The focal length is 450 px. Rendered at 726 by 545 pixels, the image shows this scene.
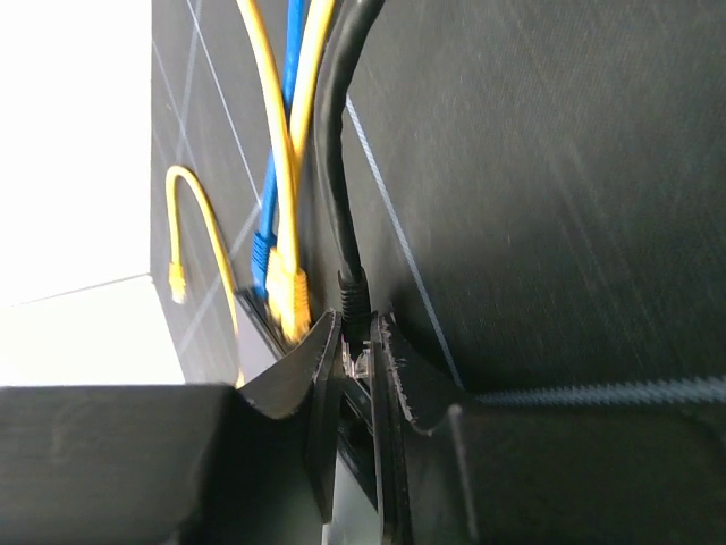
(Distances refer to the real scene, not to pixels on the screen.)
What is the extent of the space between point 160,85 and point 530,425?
40.6 centimetres

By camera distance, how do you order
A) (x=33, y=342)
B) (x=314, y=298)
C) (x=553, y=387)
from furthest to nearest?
(x=33, y=342) → (x=314, y=298) → (x=553, y=387)

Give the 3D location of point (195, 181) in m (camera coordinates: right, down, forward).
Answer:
(-0.125, -0.067, 0.326)

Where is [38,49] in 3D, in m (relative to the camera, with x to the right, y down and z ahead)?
(-0.253, -0.172, 0.341)

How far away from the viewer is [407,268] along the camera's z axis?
133mm

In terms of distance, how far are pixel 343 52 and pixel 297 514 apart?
8.5 centimetres

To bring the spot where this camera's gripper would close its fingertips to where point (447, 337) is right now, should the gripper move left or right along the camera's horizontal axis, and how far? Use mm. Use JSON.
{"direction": "right", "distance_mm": 26}

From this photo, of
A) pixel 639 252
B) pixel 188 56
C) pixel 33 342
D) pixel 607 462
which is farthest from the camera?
pixel 33 342

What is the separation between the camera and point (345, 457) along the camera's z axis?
0.147m

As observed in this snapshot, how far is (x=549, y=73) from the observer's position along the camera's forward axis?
80 mm

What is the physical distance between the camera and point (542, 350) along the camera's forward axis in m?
0.097

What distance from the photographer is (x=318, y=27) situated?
0.426ft

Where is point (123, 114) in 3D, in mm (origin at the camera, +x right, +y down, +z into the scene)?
(-243, -159, 442)

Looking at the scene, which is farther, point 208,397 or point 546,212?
point 546,212

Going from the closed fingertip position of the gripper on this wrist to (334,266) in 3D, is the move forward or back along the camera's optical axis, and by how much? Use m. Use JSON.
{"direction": "forward", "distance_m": 0.024}

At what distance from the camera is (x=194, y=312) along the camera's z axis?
510 mm

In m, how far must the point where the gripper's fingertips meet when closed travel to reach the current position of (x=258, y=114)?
0.112

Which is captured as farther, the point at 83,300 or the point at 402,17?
the point at 83,300

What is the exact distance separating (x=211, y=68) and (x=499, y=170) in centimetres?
20.3

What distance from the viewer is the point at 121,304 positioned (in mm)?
899

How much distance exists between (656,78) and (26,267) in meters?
0.866

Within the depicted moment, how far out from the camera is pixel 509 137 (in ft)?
0.299

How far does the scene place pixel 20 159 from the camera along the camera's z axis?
1.489 feet

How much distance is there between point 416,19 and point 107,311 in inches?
37.51

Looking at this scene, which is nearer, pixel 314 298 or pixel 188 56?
pixel 314 298

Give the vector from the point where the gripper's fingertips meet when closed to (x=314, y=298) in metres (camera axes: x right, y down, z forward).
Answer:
(-0.019, -0.007, 0.046)

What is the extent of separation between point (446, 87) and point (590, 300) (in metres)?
0.056
